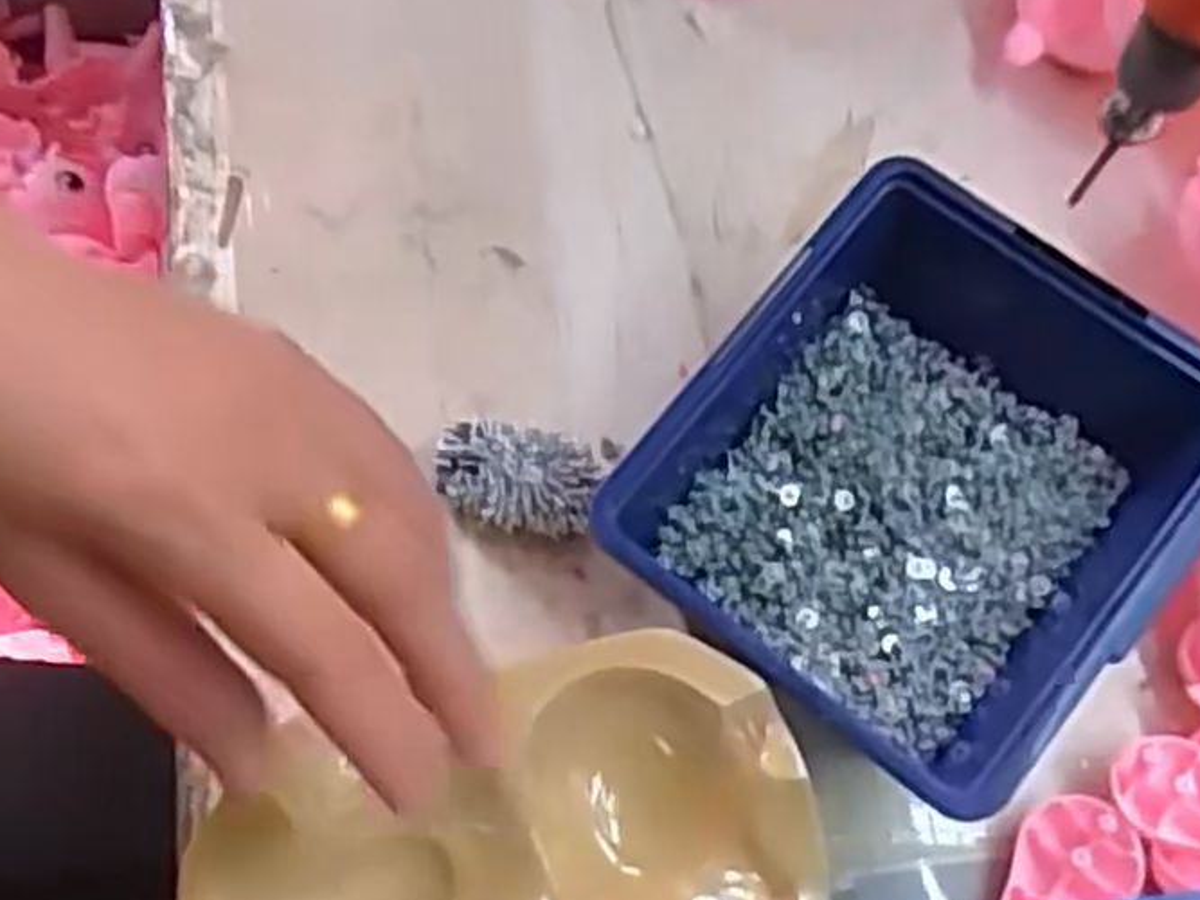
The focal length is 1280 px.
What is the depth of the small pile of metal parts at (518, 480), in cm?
43.2
